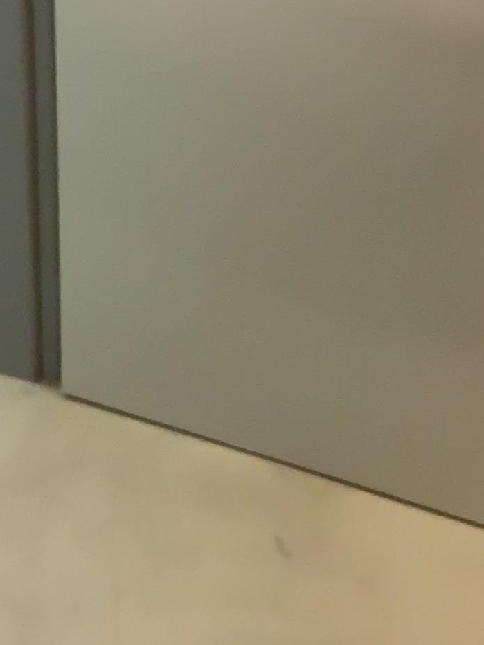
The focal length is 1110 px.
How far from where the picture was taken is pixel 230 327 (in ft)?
6.93

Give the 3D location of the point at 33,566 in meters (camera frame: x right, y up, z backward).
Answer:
(-0.36, -0.41, -1.98)

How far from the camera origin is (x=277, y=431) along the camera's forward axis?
220cm

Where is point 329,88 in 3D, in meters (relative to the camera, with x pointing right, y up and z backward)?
(0.14, 0.38, -1.78)

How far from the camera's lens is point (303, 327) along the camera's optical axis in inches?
80.6

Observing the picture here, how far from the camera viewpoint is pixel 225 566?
2.00 metres

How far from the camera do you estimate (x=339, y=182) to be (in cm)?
186

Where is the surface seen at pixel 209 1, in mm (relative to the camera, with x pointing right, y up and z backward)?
(-53, 524, -1774)

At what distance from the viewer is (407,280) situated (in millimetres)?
1913

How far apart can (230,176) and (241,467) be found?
1.98 feet

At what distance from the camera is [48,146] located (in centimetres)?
209

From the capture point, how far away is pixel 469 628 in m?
1.92

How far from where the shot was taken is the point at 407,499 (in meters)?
2.15
